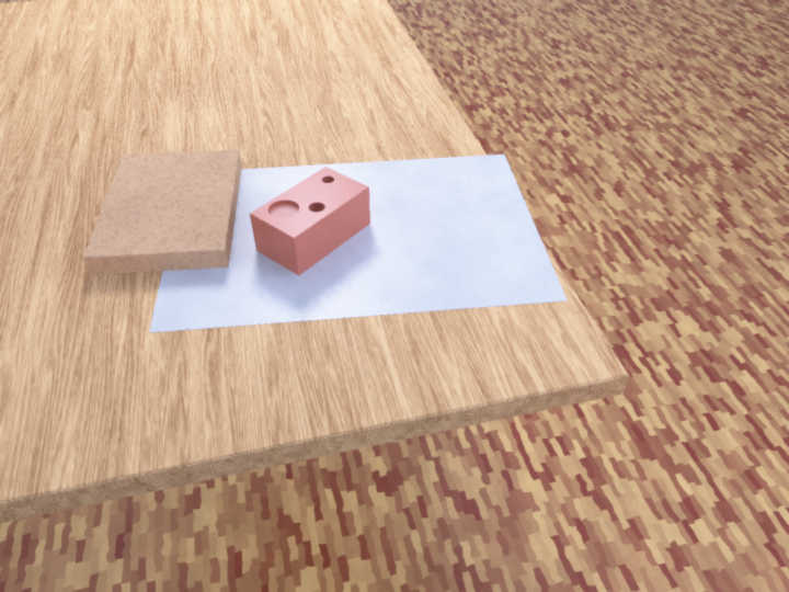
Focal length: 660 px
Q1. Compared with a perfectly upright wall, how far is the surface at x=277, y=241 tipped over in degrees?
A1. 0 deg

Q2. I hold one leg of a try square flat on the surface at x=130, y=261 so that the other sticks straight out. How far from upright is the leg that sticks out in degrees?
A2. 89 deg

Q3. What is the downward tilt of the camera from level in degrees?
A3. 44 deg

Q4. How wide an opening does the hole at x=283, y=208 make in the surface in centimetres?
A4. 3 centimetres

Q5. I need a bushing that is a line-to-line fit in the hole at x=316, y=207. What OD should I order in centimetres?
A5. 2 centimetres

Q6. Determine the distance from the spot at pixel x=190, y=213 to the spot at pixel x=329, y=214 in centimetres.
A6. 16 centimetres

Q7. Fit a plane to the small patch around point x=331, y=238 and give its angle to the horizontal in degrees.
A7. 90 deg

